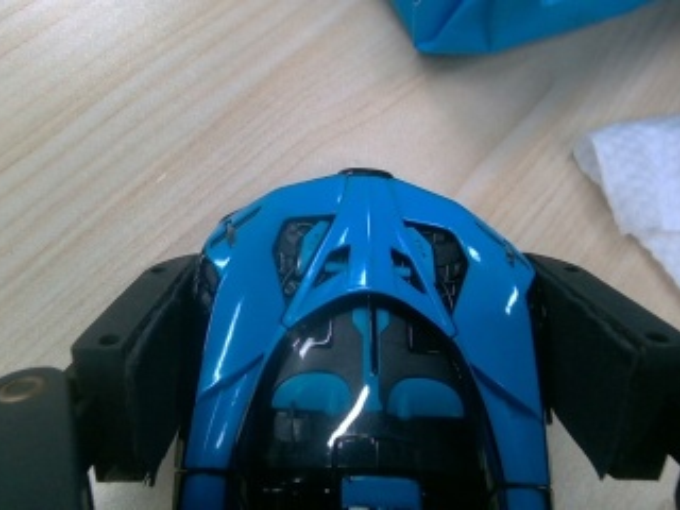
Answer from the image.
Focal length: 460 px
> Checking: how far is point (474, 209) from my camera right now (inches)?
The camera is 4.8 inches from point (474, 209).
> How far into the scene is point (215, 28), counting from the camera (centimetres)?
Somewhere near 13.0 centimetres.
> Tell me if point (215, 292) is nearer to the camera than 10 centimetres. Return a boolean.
true
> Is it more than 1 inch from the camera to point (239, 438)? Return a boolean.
true
